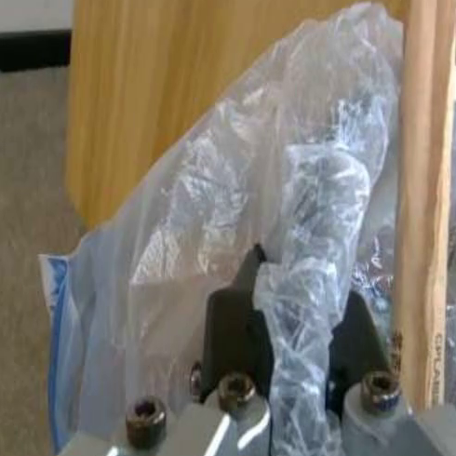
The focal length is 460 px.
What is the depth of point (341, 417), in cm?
10.9
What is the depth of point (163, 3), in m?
0.405
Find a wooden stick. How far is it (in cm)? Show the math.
Location: (415, 220)
Edge pixels: (400, 177), (450, 180)
Size in pixels = √((450 − 400)² + (180 − 177)²) = 50 px
True size ≈ 1.4 cm
Depth = focal length × true size / size in pixels = 460 × 1.4 / 50 = 12.9 cm
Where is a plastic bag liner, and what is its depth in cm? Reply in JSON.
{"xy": [288, 168], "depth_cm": 13.3}
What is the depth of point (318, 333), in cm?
11.3
